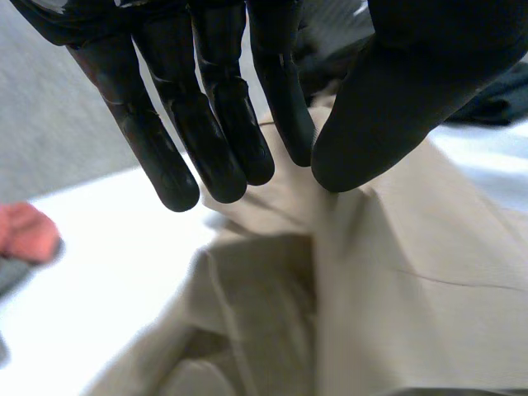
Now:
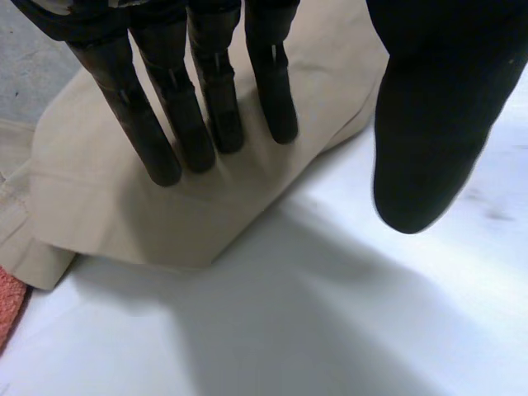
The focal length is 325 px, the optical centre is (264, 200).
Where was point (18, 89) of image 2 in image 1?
[42, 138]
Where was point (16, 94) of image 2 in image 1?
[40, 142]
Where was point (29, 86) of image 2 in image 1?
[53, 137]
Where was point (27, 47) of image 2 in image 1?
[61, 105]
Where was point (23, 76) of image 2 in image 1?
[50, 128]
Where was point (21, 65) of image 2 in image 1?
[51, 119]
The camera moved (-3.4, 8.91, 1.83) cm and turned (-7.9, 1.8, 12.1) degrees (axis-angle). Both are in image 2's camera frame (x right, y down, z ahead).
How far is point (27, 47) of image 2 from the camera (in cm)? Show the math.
Same point in image 1: (61, 105)
Lens distortion: small
With the camera's turn undone = (61, 105) rotated by (7.9, -1.8, -12.1) degrees = (16, 102)
Shift in y = 102 - 47 = 55 px
Pixels from centre = 102 - 200 = -98 px
Depth = (focal length * move down - pixels from centre * move ahead) / shift = (325 * 8.91 - (-98) * 1.83) / 55 = (2895.75 - (-179.34)) / 55 = 3075.09 / 55 = 55.9 cm
